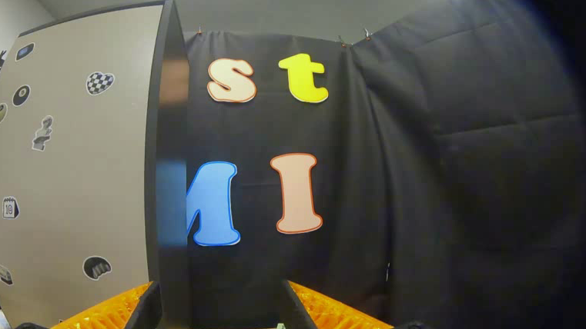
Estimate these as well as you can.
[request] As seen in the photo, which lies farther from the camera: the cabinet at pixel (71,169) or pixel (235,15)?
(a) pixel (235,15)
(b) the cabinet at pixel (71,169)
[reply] (a) pixel (235,15)
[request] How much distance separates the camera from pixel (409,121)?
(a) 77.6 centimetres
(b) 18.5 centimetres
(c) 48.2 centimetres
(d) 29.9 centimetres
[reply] (a) 77.6 centimetres
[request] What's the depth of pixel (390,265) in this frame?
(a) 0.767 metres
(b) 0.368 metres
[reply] (a) 0.767 metres
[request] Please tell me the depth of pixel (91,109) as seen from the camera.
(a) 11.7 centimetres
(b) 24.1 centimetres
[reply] (b) 24.1 centimetres
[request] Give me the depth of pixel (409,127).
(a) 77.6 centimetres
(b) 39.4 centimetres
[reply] (a) 77.6 centimetres
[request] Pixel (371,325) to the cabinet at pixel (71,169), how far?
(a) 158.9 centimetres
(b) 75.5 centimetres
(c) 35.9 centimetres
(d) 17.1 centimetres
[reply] (c) 35.9 centimetres
